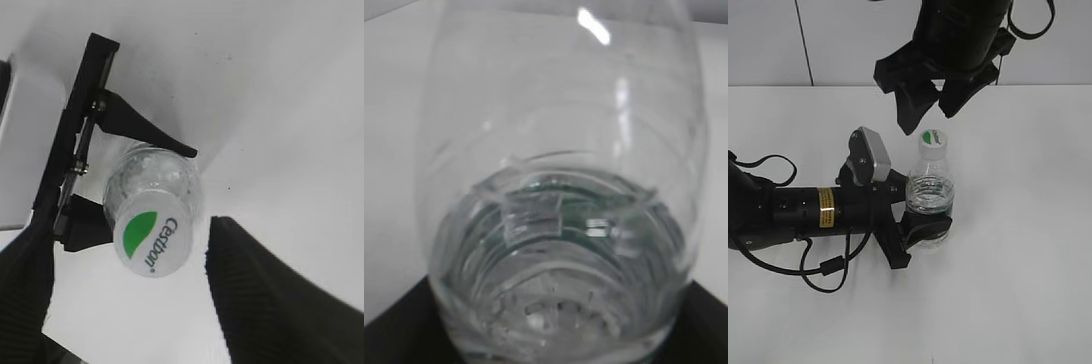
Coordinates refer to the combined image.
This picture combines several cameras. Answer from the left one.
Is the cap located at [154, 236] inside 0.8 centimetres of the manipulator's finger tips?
No.
